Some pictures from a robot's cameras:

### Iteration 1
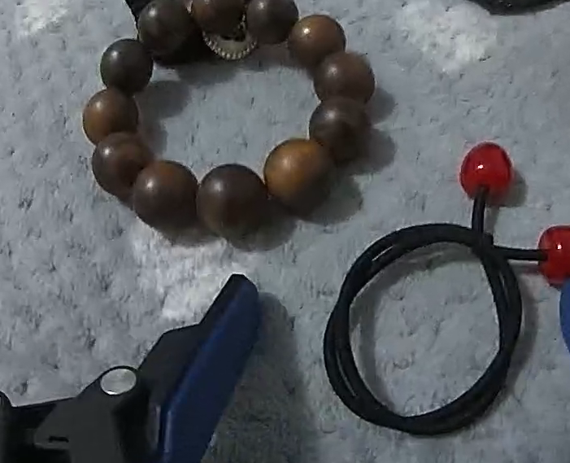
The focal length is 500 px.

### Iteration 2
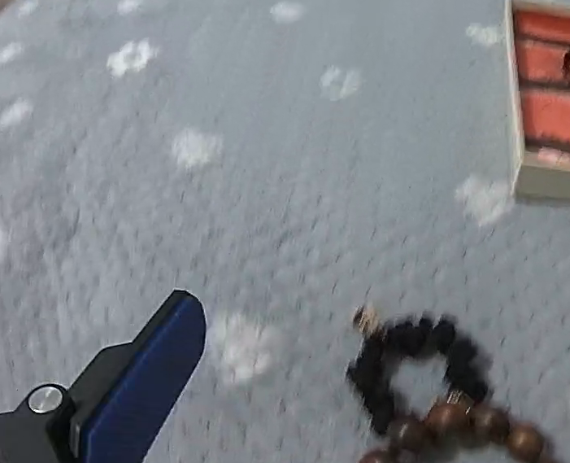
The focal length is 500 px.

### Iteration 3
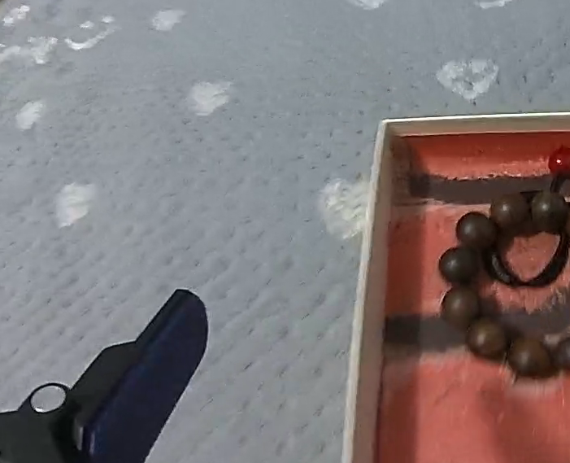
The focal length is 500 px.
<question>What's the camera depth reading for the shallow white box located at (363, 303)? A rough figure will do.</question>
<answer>roughly 0.20 m</answer>
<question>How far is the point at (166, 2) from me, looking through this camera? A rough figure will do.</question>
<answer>roughly 0.48 m</answer>
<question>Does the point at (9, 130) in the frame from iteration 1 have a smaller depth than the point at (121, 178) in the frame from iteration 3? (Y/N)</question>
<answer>Y</answer>
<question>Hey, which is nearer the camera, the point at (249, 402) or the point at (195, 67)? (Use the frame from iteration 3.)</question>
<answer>the point at (249, 402)</answer>
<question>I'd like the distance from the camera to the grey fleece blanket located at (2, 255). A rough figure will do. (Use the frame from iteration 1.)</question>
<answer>roughly 0.14 m</answer>
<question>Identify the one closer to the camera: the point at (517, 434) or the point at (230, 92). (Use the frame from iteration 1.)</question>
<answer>the point at (517, 434)</answer>
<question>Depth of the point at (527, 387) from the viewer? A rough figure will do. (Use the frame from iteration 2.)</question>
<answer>roughly 0.23 m</answer>
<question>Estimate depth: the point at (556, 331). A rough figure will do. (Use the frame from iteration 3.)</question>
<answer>roughly 0.20 m</answer>
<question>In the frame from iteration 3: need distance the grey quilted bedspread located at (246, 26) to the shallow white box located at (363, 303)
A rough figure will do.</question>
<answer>roughly 0.30 m</answer>
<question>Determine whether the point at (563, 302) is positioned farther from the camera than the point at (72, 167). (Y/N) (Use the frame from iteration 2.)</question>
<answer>N</answer>
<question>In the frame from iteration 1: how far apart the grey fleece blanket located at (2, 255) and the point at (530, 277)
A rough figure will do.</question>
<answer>roughly 0.15 m</answer>
